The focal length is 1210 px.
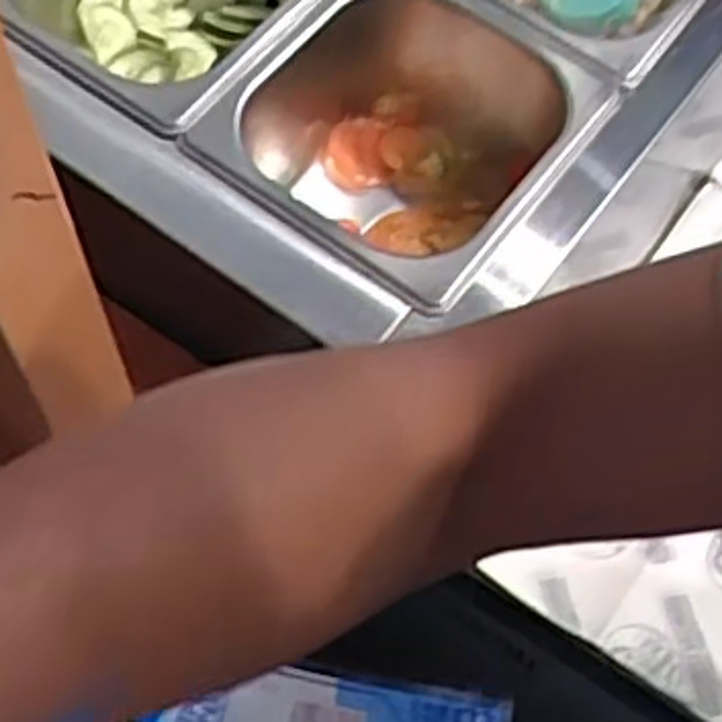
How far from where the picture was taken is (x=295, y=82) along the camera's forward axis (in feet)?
2.107

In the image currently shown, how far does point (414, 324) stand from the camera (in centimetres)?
56.2

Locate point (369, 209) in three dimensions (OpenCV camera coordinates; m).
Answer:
(0.005, -0.089, 0.706)

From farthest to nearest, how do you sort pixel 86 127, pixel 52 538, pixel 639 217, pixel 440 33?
pixel 639 217
pixel 440 33
pixel 86 127
pixel 52 538

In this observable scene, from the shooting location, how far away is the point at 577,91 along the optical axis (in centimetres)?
62.5

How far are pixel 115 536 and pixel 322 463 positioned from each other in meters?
0.056

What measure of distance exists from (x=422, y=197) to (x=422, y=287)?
5.80 inches

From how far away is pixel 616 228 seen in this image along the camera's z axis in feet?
2.418

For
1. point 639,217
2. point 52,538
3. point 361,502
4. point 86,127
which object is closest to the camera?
point 52,538

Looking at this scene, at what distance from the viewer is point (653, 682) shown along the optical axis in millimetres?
613

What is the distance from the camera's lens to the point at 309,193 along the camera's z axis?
700mm

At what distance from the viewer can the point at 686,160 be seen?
78.5 centimetres

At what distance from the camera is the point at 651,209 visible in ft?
2.486

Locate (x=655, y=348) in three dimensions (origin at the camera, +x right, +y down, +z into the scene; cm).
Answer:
(7.3, -0.3, 29.8)

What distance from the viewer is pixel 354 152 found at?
2.300ft

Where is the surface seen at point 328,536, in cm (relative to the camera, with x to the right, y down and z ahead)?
(-0.8, 4.3, 29.4)

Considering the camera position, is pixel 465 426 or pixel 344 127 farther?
pixel 344 127

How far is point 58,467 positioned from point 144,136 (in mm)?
361

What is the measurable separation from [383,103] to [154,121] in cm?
16.4

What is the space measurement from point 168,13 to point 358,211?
0.169 metres

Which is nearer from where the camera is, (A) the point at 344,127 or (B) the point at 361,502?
(B) the point at 361,502

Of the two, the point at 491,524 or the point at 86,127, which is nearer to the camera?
the point at 491,524

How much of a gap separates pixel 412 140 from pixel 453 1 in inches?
3.47
